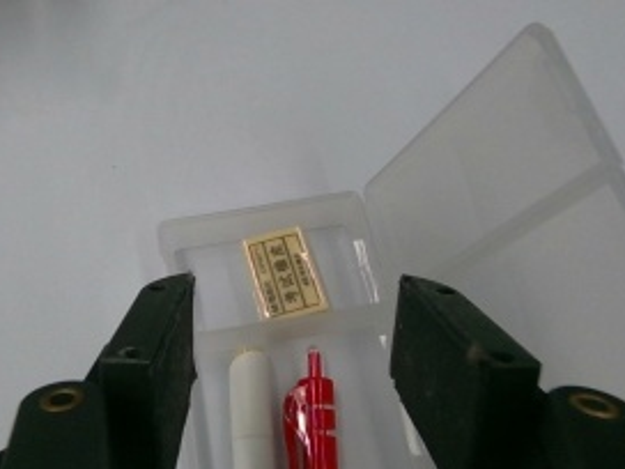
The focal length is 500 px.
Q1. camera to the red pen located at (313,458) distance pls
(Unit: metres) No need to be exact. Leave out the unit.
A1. 0.15

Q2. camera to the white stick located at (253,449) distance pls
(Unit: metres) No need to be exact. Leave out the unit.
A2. 0.15

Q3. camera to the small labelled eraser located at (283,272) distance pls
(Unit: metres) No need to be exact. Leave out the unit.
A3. 0.17

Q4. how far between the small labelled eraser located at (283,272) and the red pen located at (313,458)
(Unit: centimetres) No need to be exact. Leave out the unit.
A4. 6

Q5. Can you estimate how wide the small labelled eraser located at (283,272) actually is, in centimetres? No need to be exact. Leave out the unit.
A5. 2

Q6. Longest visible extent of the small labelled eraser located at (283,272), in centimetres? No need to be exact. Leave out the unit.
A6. 3

